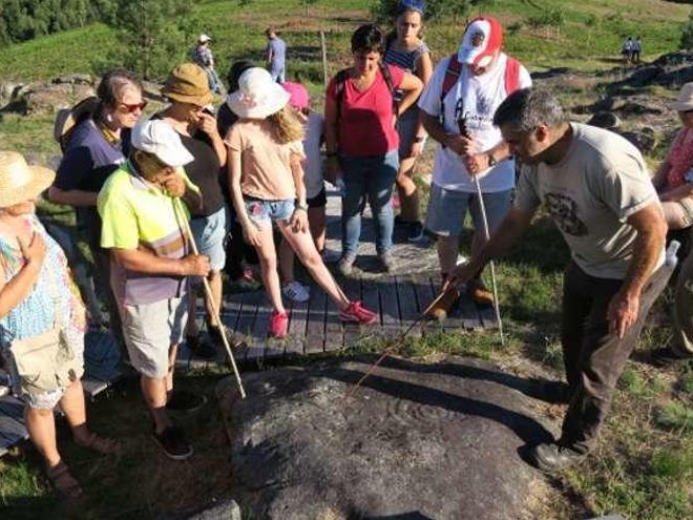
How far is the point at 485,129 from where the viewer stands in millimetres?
5211

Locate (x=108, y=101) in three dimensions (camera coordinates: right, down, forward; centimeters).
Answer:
(-154, -103, 446)

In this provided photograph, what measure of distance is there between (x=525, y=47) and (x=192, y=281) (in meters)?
35.0

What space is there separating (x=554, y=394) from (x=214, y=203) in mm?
2736

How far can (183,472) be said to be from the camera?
15.1 ft

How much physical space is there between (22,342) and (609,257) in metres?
3.35

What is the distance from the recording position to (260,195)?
17.2ft

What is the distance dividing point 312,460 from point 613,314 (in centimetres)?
189

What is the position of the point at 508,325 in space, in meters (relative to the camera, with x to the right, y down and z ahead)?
(1.40, 0.56, 5.90)

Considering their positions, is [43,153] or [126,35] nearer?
[43,153]

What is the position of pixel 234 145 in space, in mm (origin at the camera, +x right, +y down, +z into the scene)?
(-814, -833, 4999)

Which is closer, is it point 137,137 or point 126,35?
point 137,137

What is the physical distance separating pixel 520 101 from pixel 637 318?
1.49 metres

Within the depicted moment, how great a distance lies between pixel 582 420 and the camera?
13.5 ft

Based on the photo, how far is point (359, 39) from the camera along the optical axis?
17.9 feet

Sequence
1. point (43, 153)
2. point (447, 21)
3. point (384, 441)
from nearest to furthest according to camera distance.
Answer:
point (384, 441) → point (43, 153) → point (447, 21)

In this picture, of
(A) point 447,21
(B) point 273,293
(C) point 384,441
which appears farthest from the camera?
(A) point 447,21

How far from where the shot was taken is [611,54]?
36.3 m

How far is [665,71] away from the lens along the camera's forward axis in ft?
55.9

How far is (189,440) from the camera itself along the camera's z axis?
4.87m

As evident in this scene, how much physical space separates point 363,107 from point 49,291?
2993 millimetres

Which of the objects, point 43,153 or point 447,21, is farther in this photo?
point 447,21

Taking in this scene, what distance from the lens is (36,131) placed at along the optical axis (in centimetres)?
1308
